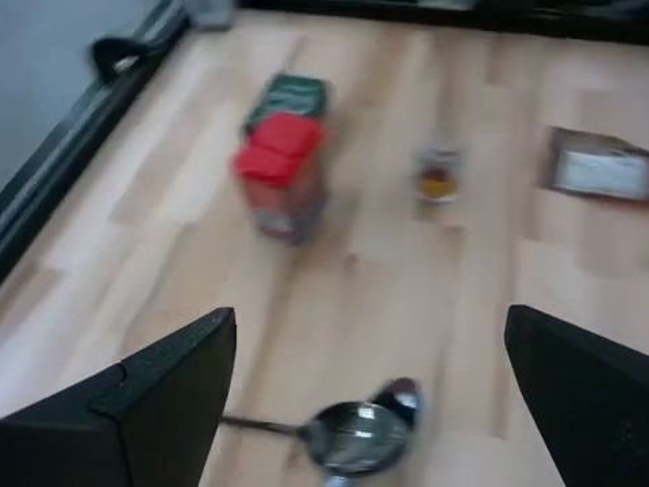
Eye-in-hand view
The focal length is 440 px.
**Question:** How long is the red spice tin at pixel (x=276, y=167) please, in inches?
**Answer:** 3.8 inches.

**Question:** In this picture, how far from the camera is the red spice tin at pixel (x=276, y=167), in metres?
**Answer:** 0.300 metres.

